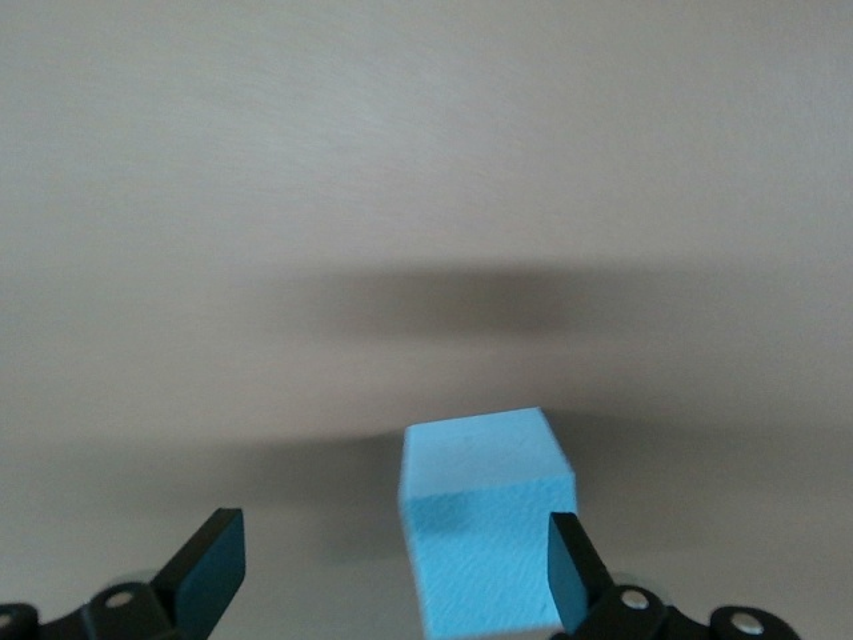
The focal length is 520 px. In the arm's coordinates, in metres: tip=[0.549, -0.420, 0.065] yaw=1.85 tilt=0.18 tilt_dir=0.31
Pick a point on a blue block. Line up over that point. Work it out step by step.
Blue block: at (483, 520)
Where the gripper would land: (400, 489)
Gap right in the image: about 0.028 m
Gap up in the image: about -0.005 m
Image right, in the arm's axes = (cos(yaw), sin(yaw)) = (cos(1.85), sin(1.85)) = (-0.276, 0.961)
Image up, in the arm's axes = (-sin(yaw), cos(yaw)) = (-0.961, -0.276)
Move = gap right * image right + gap up * image up = 0.028 * (-0.276, 0.961) + (-0.005) * (-0.961, -0.276) = (-0.003, 0.028) m
Goal = tip + move = (0.549, -0.420) + (-0.003, 0.028) = (0.546, -0.392) m
Distance to move = sqrt((-0.003)^2 + 0.028^2) = 0.028 m
Already lined up (within 0.02 m)? 0.028 >= 0.02, so no
